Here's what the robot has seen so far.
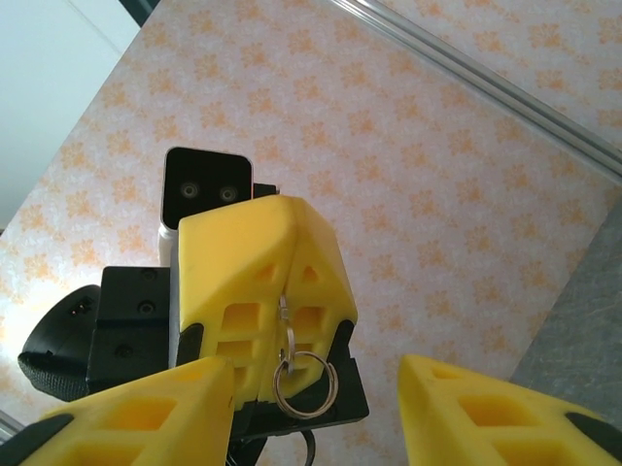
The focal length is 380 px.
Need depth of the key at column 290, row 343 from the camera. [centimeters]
10.5 cm
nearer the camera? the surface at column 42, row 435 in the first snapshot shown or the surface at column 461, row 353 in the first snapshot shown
the surface at column 42, row 435 in the first snapshot shown
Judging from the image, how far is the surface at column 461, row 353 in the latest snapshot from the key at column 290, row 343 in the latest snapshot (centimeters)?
68.4 cm
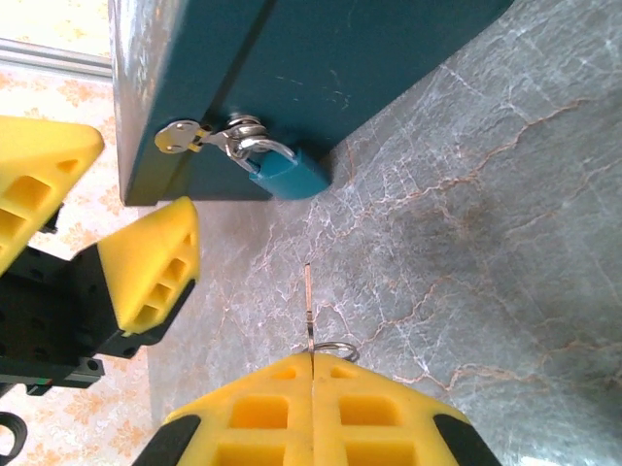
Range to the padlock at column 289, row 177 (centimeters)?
14.9 cm
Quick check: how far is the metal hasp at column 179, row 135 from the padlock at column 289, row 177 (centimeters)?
4.4 cm
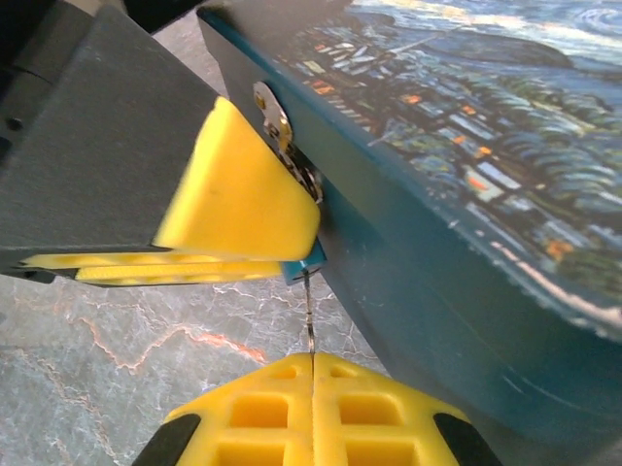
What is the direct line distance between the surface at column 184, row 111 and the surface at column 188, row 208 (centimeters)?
2.2 cm
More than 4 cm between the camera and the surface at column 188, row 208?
yes
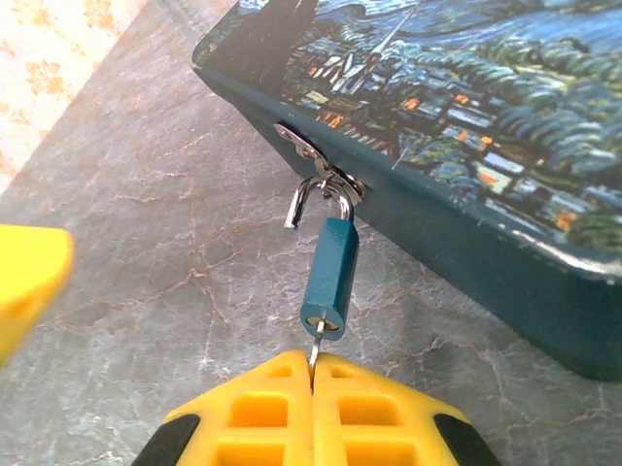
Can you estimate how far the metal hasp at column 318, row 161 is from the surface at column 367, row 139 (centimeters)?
2.7 cm
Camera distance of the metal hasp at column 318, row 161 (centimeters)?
11.3 cm
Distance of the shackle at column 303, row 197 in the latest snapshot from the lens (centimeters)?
11.7 cm
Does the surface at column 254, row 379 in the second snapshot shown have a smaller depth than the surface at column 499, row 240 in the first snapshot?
yes
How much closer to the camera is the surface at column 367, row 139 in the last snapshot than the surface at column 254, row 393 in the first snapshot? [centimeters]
2.7 cm
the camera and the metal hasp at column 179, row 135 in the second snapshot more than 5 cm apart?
yes
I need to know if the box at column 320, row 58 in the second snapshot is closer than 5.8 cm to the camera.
no
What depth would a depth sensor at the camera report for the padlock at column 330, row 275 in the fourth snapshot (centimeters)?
9.4 cm
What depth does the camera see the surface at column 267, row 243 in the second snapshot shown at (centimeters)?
21.8 cm
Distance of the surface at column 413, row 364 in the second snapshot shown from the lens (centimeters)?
12.5 cm
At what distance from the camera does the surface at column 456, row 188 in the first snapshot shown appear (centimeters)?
71.8 cm
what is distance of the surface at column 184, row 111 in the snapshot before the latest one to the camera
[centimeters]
8.1 cm
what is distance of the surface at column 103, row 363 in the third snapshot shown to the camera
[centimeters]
26.1 cm
